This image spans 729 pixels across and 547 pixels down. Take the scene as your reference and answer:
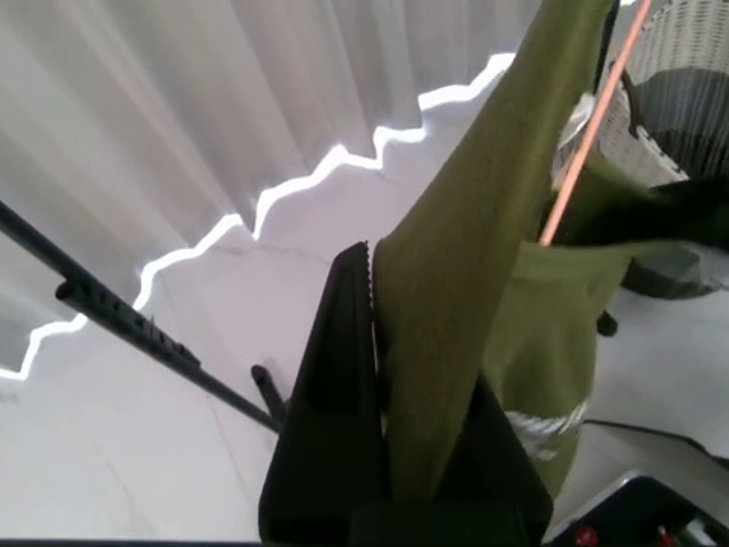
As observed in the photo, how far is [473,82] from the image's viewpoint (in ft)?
5.100

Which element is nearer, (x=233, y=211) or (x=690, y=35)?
(x=690, y=35)

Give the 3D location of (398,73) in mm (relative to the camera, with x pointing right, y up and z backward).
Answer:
(93, 549, -1362)

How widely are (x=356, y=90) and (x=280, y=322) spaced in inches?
25.65

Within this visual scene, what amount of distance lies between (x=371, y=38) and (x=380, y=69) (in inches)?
3.82

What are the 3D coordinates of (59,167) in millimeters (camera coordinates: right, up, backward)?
(-702, 244, -1086)

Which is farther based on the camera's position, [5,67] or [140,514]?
[140,514]

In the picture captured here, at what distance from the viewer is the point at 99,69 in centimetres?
97.3

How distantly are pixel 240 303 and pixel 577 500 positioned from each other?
91.8cm

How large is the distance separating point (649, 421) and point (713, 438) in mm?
106

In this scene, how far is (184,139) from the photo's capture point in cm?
117.9

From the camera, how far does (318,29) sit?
1.154 m

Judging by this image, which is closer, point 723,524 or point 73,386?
point 723,524

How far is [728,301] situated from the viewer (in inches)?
43.30

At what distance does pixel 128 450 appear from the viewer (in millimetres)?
1179

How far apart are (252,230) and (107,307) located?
91.7 centimetres

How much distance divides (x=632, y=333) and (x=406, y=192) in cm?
66.6

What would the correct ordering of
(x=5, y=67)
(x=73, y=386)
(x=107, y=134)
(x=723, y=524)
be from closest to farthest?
(x=723, y=524), (x=5, y=67), (x=107, y=134), (x=73, y=386)

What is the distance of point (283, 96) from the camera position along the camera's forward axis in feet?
4.104

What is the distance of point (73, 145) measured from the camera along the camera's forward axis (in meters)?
1.064

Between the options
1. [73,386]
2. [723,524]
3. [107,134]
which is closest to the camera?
[723,524]

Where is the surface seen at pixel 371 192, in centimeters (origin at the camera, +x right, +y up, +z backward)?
(1.8, 23.6, -144.1)

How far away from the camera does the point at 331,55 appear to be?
4.003ft
